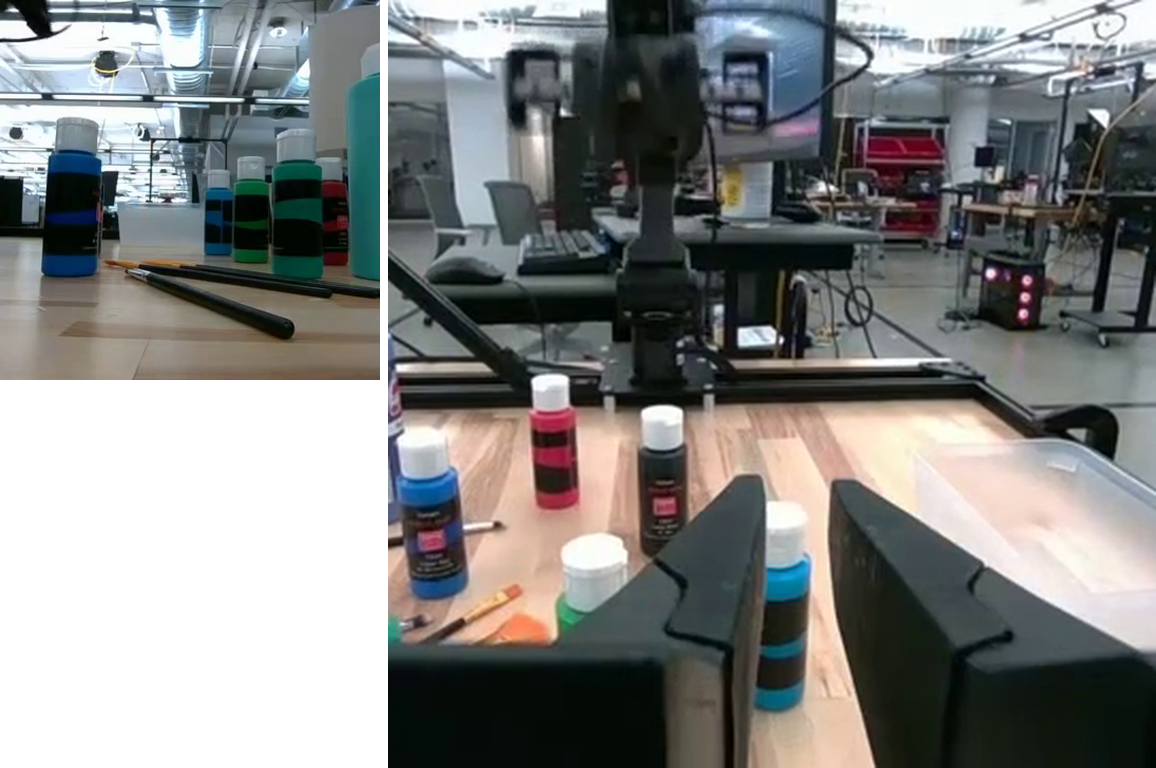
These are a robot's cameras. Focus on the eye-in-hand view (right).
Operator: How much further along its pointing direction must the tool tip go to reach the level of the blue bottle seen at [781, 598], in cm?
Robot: roughly 17.0 cm
